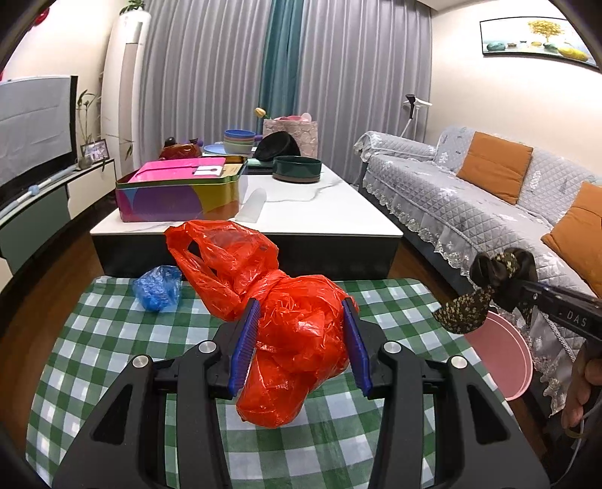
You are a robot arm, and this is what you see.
How much farther off is the spot at (416, 135) than the spot at (222, 346)? Measure in m.
1.95 m
How much farther off is the spot at (154, 134) than the spot at (400, 206)? Measure in m.
0.45 m
How much farther off is the spot at (179, 92) than the spot at (315, 130)? Measure in m.
0.72 m
